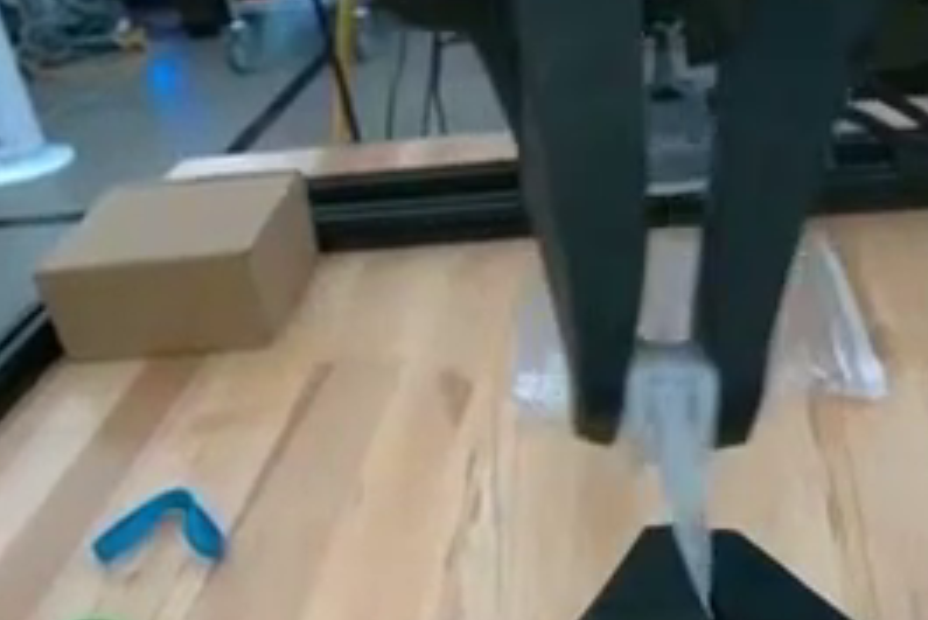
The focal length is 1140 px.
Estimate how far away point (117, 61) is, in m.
4.034
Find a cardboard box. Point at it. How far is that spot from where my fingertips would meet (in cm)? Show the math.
Where the fingertips would meet: at (702, 591), depth ≈ 11.0 cm
Cardboard box: at (180, 260), depth ≈ 52.7 cm
Ahead = object depth - fingertip depth = 52.7 - 11.0 = 41.7 cm
Right of the fingertips ≈ -20.4 cm
Down from the fingertips ≈ -8.0 cm
Straight-line distance = √(ahead² + right² + down²) = √(41.7² + (-20.4)² + (-8.0)²) = 47.1 cm
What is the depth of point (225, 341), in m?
0.546
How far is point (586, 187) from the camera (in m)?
0.103
